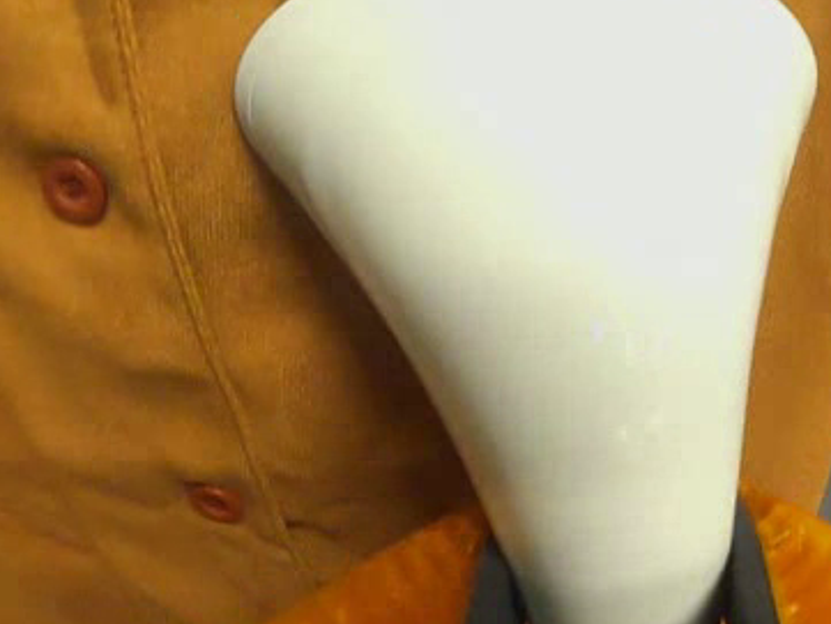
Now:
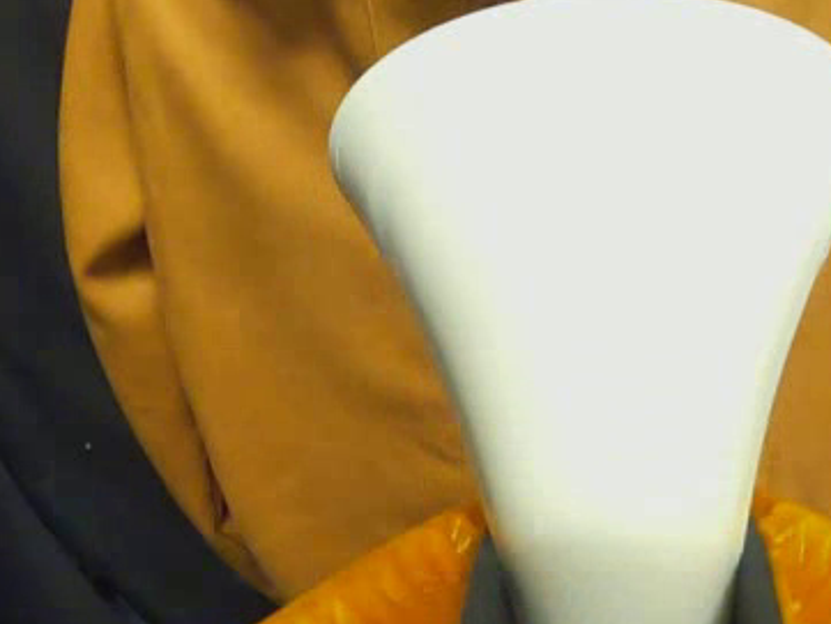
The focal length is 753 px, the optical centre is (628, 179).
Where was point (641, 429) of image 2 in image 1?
moved
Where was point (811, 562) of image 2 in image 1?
on the gripper
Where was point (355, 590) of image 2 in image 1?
on the gripper
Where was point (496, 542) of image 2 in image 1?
on the gripper
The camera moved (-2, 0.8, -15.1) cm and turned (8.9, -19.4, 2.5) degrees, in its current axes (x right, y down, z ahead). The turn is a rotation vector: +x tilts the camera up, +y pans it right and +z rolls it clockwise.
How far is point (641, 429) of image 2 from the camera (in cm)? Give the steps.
Same point in image 1: it moved, so can't triangulate
Depth ≈ 10.6 cm
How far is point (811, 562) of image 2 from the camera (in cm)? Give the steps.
Same point in image 1: it moves with the camera, so can't triangulate
Depth ≈ 10.6 cm
